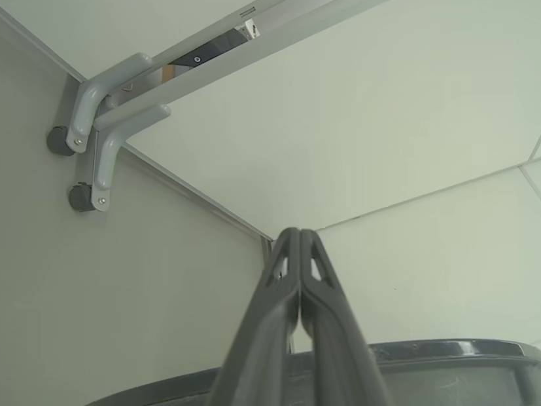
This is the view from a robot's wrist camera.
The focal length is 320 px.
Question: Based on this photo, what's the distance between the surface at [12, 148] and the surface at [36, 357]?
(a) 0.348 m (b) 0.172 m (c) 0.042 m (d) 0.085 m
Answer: a

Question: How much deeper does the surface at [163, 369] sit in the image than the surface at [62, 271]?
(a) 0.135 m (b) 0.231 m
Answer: a

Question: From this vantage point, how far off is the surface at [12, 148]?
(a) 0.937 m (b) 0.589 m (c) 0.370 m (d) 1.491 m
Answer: b

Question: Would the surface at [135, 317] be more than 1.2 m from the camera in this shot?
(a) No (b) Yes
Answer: a

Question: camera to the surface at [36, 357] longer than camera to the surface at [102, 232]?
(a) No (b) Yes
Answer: a

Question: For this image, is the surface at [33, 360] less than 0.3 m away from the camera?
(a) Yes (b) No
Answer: b

